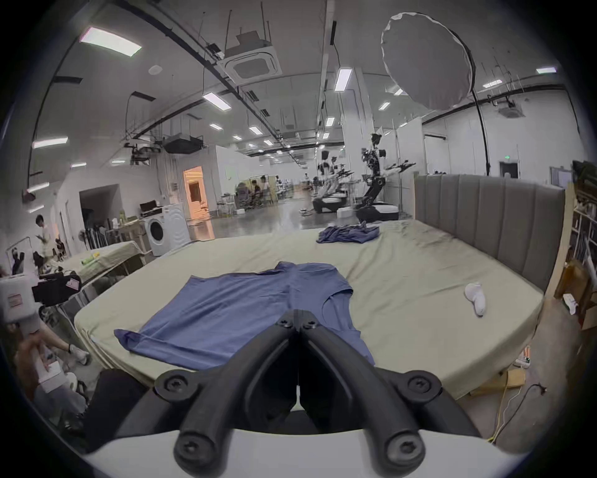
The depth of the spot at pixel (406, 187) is 10 feet.
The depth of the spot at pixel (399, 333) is 1 foot.
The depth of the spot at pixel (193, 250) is 4 feet.
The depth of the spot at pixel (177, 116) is 18 feet.
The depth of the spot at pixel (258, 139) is 25 feet.
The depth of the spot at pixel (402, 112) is 21 feet.
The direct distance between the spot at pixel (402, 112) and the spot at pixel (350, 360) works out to 35 feet.
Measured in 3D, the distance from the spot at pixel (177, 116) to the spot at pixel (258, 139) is 14 feet.
